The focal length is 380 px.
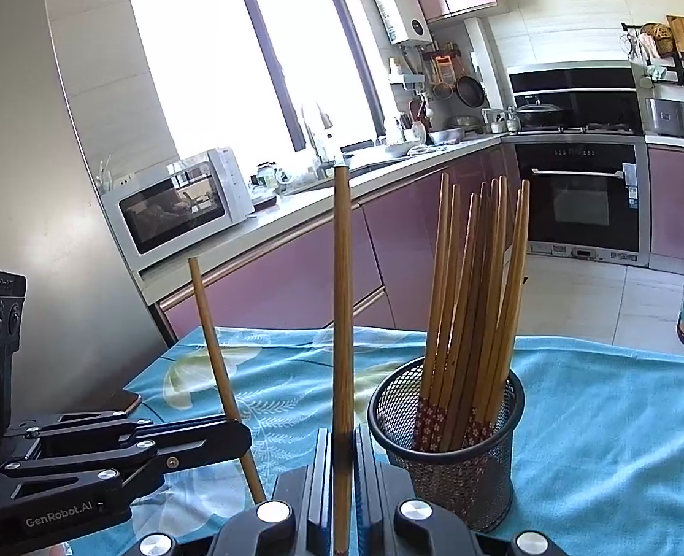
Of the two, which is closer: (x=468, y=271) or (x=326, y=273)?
(x=468, y=271)

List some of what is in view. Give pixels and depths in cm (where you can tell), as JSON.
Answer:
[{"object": "microwave", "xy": [178, 208], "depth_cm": 98.3}, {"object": "dark phone", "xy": [116, 404]}]

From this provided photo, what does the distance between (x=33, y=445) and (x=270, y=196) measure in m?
1.334

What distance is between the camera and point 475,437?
0.647ft

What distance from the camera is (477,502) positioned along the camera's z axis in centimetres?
17.6

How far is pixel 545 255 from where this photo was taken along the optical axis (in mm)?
2214

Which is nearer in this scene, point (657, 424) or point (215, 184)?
point (657, 424)

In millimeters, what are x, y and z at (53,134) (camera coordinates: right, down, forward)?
(-528, -302, 517)

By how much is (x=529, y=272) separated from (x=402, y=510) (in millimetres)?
2279

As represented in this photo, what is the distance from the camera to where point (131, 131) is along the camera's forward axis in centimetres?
119.8

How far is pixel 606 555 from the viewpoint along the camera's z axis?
0.457ft

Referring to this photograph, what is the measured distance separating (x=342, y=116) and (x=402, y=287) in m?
1.318

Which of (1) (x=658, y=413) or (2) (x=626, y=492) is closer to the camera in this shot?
(2) (x=626, y=492)

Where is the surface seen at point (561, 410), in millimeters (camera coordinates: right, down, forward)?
(187, 104, 265)

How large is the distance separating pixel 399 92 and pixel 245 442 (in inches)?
97.69

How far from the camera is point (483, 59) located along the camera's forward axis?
230.2 centimetres

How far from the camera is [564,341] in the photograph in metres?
0.329

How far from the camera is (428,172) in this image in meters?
1.537
